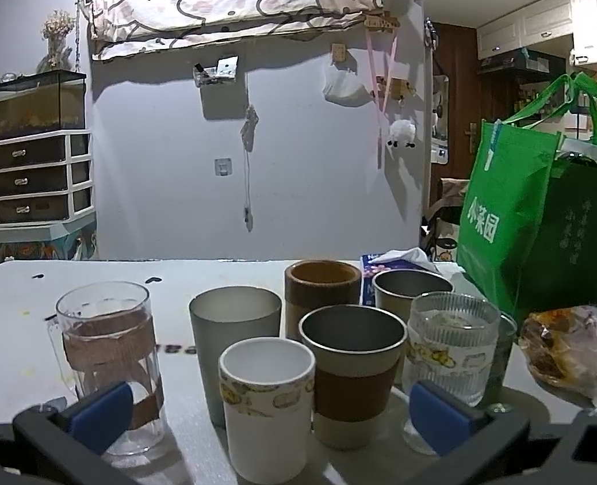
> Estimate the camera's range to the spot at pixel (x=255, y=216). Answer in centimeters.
about 139.3cm
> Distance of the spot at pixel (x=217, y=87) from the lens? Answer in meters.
about 1.282m
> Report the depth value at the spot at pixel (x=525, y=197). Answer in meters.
about 0.456m
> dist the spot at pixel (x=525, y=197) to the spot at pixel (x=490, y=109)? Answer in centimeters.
about 326.6cm
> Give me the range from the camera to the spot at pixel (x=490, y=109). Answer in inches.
about 127.1in
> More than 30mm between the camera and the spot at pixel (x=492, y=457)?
yep
